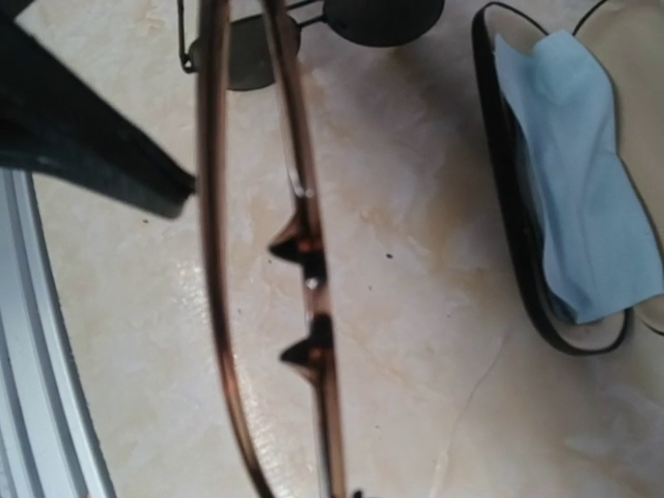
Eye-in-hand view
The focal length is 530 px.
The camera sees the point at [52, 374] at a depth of 0.273 m.
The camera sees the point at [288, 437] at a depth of 0.229 m.
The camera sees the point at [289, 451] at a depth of 0.227 m.
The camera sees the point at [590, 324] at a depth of 0.198 m.
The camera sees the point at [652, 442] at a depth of 0.189 m.
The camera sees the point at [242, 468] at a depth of 0.230 m.
